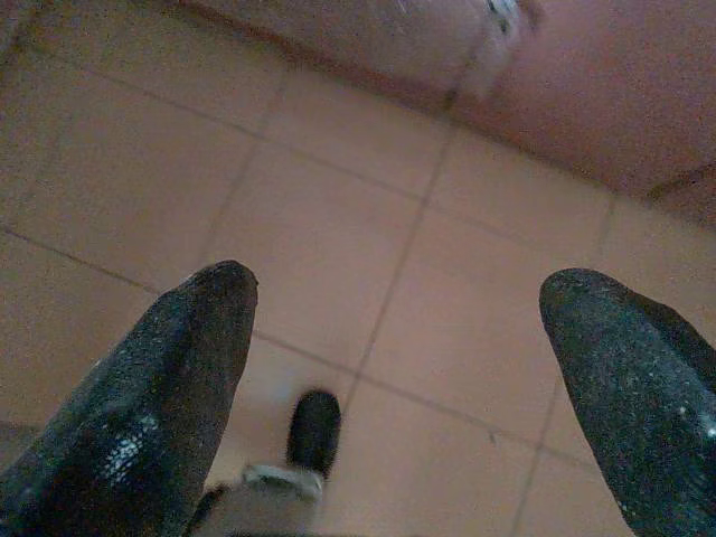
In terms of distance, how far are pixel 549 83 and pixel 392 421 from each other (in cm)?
51.9

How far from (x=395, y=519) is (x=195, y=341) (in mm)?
699

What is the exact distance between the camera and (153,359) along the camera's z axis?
63 millimetres

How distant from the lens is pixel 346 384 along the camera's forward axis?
0.689 metres

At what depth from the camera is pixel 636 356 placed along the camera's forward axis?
6.8 cm

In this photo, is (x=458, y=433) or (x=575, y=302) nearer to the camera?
(x=575, y=302)

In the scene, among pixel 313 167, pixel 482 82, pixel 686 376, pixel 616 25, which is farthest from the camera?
pixel 313 167

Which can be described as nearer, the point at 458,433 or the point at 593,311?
the point at 593,311

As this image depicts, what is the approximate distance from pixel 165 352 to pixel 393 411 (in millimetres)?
665

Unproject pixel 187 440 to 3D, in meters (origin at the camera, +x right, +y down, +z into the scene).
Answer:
(-0.024, 0.027, 0.065)

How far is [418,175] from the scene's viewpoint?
764 mm

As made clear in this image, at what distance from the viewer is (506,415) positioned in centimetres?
69.5

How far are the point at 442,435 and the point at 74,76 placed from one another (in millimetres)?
907

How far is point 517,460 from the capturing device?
2.234 ft

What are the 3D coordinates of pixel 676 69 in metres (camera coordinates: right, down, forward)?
(0.342, -0.200, 0.465)

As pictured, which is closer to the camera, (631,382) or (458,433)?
(631,382)

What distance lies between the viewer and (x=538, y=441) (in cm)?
68.9

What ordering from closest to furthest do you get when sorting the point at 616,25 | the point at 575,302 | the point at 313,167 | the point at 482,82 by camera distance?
the point at 575,302, the point at 616,25, the point at 482,82, the point at 313,167

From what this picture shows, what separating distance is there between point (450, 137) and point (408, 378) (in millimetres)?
419

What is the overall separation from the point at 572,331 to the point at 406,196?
0.682 meters

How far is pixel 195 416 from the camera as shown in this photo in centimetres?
6.7

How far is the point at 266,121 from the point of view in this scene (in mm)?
775

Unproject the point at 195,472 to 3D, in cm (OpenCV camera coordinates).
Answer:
(-2.5, 3.3, 6.8)
